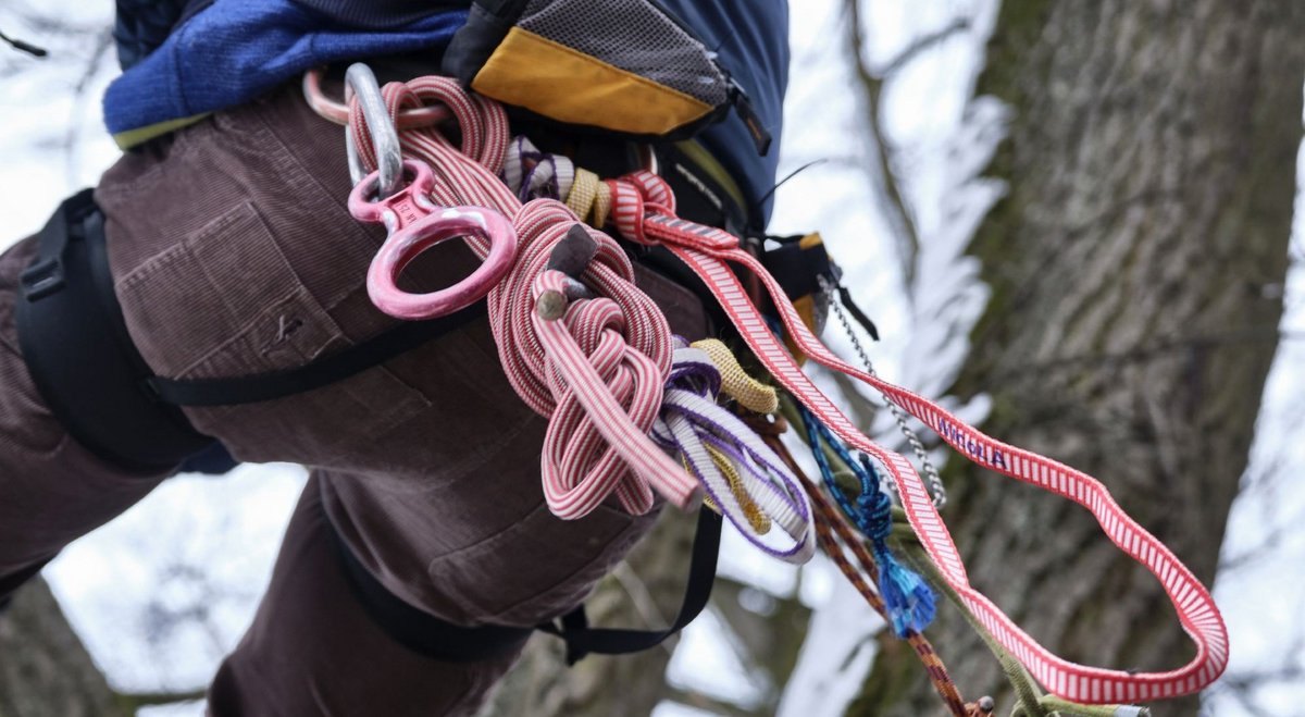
Depth-wise, the knot in cord seen at (576, 336) or the blue cord seen at (879, 529): which comes first?

The knot in cord.

Depth-wise, the metal chain seen at (892, 408) or the pink anodized metal ring seen at (430, 238): which comes first?

The pink anodized metal ring.

Depth-wise, the oval carabiner seen at (374, 130) or the surface at (455, 563): which comes first?

The oval carabiner seen at (374, 130).

What's the distance from my viewpoint to the surface at (633, 197)?

About 43.6 inches.

Tell me the distance from the viewpoint to the surface at (133, 25).

About 47.3 inches.

please estimate depth for the surface at (385, 423)

About 43.5 inches.

